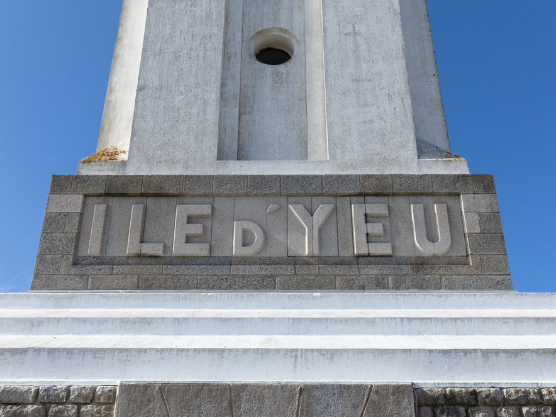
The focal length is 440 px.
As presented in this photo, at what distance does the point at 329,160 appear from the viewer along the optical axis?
807 cm

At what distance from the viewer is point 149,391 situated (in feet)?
13.9

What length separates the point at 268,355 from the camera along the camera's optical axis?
14.9 feet

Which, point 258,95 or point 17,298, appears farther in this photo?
point 258,95

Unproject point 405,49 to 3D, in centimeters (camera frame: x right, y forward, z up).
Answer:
(296, 1011, 368)

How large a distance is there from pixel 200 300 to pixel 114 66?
693cm

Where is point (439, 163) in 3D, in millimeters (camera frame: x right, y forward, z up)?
(2953, 7999, 818)

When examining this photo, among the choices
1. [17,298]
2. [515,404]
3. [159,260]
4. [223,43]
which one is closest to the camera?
[515,404]

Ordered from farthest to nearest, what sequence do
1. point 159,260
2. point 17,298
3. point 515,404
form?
point 159,260 > point 17,298 > point 515,404

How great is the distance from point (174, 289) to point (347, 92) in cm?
497

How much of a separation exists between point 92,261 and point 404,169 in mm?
5703

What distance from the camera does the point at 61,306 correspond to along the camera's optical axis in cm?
601

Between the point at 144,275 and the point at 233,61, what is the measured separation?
500 cm

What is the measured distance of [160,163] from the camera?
317 inches

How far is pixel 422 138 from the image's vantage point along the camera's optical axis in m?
9.21

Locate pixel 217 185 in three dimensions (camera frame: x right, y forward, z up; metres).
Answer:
(-1.06, 7.70, 0.41)

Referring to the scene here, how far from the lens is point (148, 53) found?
29.4 feet

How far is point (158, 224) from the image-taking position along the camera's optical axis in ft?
24.5

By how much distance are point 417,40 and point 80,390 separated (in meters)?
9.71

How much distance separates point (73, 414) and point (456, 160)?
7163 millimetres

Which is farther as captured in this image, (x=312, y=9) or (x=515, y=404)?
(x=312, y=9)

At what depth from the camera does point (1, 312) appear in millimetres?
5741

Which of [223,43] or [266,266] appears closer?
[266,266]
